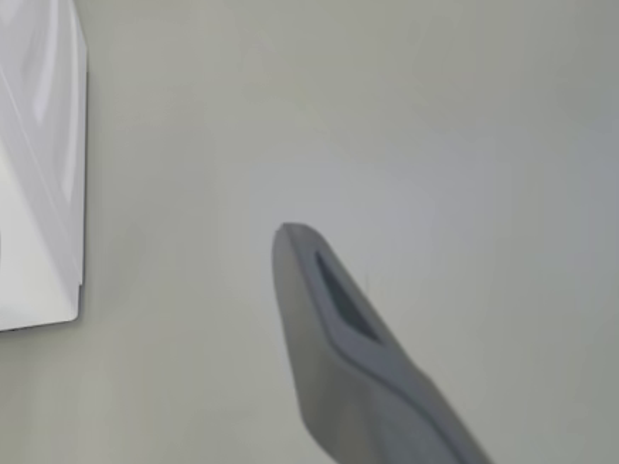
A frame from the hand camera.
the point at [123, 106] observed depth	760 mm.
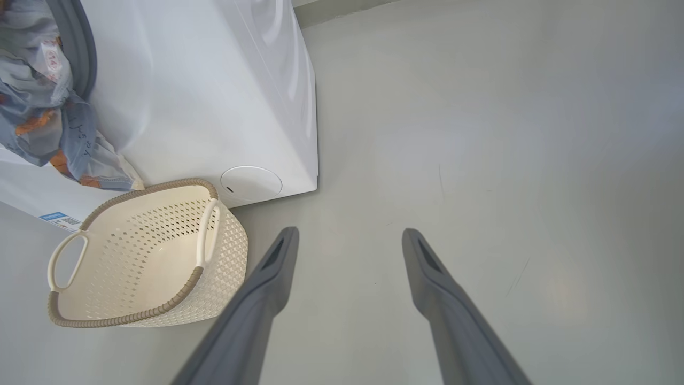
the point at [616, 74] observed depth	494 mm.
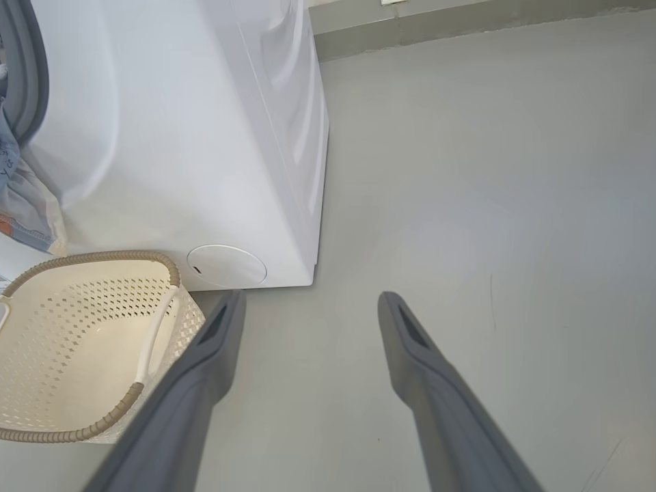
the point at [501, 325] observed depth	408 mm.
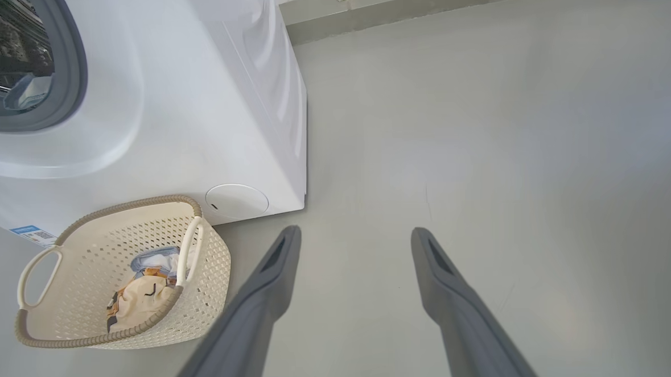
the point at [383, 208] observed depth	520 mm.
